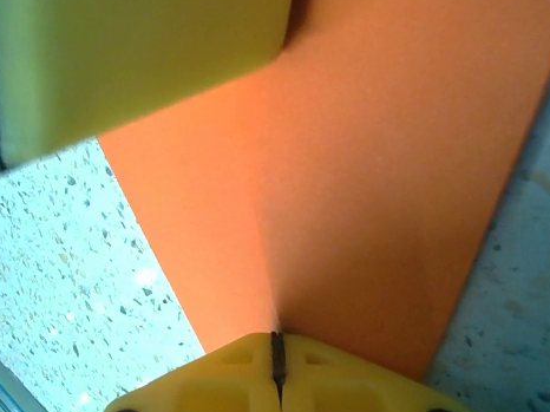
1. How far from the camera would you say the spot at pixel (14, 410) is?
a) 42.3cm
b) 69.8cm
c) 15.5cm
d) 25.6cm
d)
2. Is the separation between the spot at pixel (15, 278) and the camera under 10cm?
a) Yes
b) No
b)
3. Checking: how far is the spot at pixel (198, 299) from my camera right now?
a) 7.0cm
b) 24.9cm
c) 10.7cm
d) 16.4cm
c)
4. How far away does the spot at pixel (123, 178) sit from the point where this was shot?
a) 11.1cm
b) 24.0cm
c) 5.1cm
a)
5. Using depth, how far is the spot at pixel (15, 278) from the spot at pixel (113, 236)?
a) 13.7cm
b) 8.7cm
b)
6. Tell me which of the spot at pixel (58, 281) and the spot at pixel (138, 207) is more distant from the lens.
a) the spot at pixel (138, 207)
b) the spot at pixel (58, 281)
b)
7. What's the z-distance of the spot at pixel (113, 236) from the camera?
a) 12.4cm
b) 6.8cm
a)
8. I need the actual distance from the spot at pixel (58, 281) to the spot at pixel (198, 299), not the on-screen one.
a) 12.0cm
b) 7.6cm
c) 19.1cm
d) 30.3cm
b)
